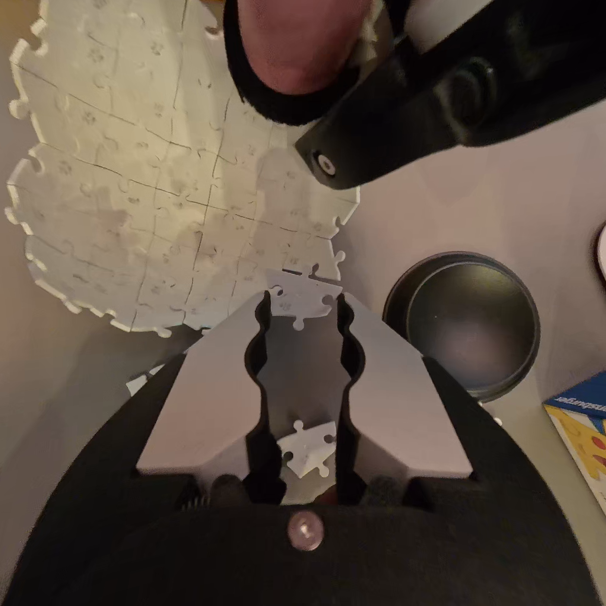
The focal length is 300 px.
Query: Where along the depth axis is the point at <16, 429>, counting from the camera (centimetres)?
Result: approx. 17.6cm
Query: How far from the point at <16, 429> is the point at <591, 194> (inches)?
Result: approx. 14.9in
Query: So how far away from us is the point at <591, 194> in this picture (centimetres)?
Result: approx. 18.9cm
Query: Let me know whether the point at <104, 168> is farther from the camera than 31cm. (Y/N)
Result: N
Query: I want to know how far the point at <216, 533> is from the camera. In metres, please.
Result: approx. 0.047m
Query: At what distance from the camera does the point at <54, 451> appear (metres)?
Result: approx. 0.173m
